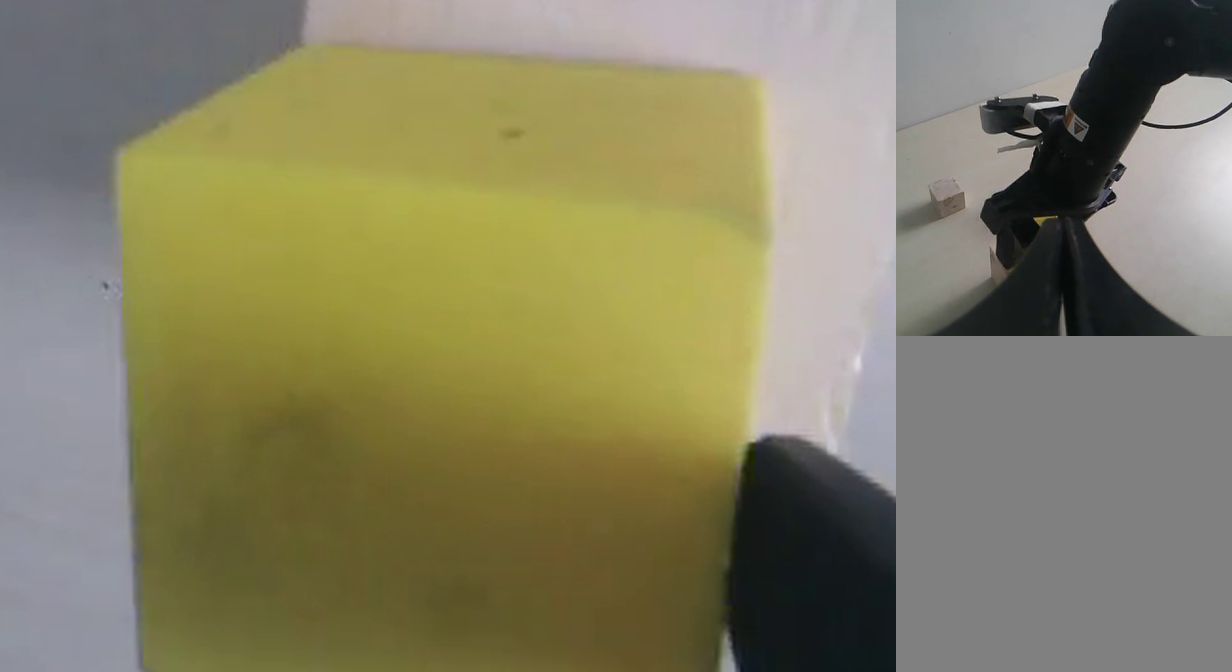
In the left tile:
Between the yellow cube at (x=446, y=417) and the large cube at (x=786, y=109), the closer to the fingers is the yellow cube.
